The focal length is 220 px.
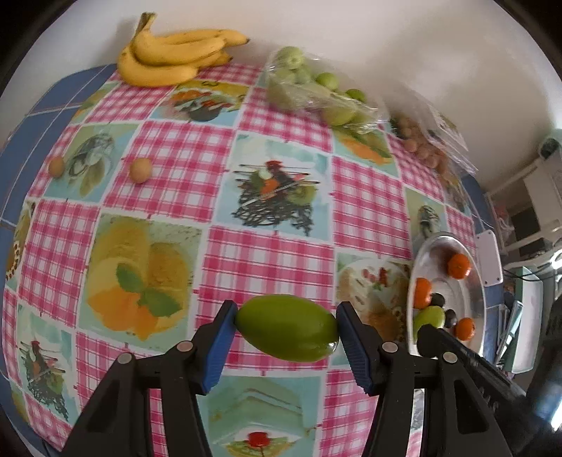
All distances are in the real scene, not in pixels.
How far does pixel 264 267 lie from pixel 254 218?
4.8cm

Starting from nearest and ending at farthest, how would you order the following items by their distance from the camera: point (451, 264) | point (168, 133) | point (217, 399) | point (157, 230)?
1. point (217, 399)
2. point (157, 230)
3. point (168, 133)
4. point (451, 264)

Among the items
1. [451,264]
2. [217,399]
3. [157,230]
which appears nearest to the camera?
[217,399]

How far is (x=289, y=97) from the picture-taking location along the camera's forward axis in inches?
8.93

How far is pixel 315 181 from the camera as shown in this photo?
0.778 ft

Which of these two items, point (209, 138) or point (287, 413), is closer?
point (287, 413)

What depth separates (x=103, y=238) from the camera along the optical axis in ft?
0.502

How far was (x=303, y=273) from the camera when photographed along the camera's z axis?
202 millimetres

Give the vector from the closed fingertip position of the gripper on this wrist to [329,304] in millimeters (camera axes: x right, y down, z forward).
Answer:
(43, 20, 70)

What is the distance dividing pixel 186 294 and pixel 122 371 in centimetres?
11.8

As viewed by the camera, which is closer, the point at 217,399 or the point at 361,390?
the point at 217,399

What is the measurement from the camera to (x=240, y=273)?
7.29 inches

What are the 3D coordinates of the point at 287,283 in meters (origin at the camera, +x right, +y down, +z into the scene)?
(0.003, 0.033, 0.195)

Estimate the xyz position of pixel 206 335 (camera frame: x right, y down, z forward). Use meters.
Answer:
(-0.033, 0.037, 0.081)

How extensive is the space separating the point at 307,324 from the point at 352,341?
0.077ft

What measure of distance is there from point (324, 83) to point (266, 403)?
42.5 centimetres

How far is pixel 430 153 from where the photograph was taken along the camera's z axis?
33.5 centimetres

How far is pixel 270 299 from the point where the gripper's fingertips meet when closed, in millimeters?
27

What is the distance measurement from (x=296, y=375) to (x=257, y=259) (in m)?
0.113

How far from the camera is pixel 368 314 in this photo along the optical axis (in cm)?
20.9

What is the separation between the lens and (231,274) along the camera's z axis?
0.183 meters

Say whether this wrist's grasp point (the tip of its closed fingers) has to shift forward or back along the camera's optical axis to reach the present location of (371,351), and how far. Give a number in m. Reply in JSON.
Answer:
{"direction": "back", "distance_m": 0.060}

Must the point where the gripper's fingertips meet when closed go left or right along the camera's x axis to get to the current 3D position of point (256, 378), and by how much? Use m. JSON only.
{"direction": "left", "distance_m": 0.024}

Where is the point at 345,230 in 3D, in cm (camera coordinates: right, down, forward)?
(6.7, -1.9, 23.0)

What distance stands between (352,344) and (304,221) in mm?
152

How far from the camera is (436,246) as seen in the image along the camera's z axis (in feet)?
0.822

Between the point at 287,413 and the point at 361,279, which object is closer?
the point at 287,413
